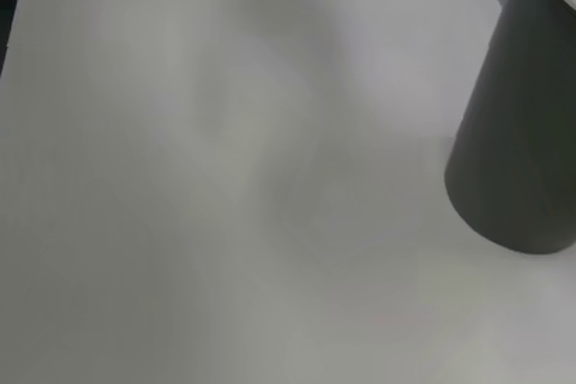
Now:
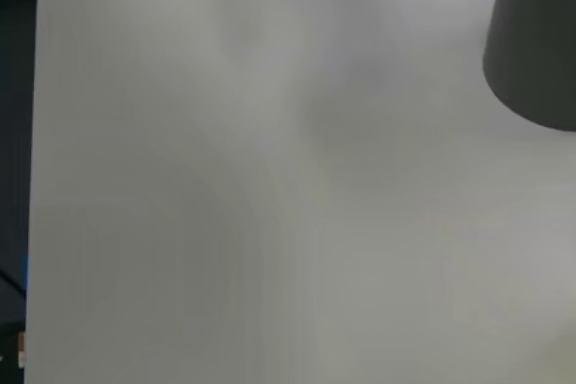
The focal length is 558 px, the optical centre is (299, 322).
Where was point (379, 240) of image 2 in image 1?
[323, 335]
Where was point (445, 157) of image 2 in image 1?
[398, 260]
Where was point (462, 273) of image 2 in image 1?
[400, 380]
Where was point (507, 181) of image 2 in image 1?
[453, 293]
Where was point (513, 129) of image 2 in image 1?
[464, 242]
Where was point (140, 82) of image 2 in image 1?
[105, 134]
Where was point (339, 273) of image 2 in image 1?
[279, 364]
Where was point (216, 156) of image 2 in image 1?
[172, 223]
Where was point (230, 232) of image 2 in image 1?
[174, 305]
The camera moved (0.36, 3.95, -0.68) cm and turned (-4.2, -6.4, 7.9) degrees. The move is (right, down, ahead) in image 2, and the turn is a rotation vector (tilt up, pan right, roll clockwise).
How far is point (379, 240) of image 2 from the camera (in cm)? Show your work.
Match in image 1: (323, 335)
Lens distortion: small
Without the rotation = (323, 335) rotated by (4.2, 6.4, -7.9) degrees = (385, 286)
Shift in y = 286 − 240 = 46 px
Pixels from centre = 286 − 322 = -36 px
Depth = (focal length × move down − pixels from centre × move ahead) / shift = (558 × 3.95 − (-36) × (-0.68)) / 46 = (2204.1 − 24.48) / 46 = 2179.62 / 46 = 47.4 cm
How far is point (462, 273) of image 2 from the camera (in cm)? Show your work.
Match in image 1: (400, 380)
Lens distortion: small
Without the rotation = (400, 380) rotated by (4.2, 6.4, -7.9) degrees = (470, 321)
Shift in y = 321 − 273 = 48 px
Pixels from centre = 321 − 322 = -1 px
Depth = (focal length × move down − pixels from centre × move ahead) / shift = (558 × 3.95 − (-1) × (-0.68)) / 48 = (2204.1 − 0.68) / 48 = 2203.42 / 48 = 45.9 cm
